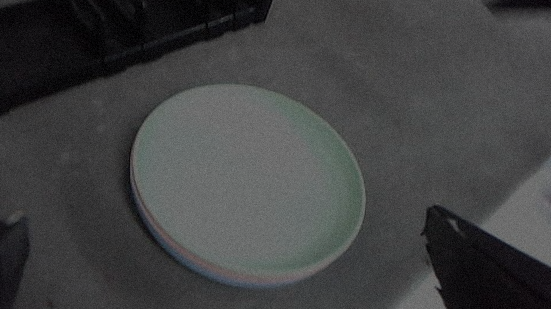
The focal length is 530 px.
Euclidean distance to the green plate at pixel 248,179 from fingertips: 14 inches
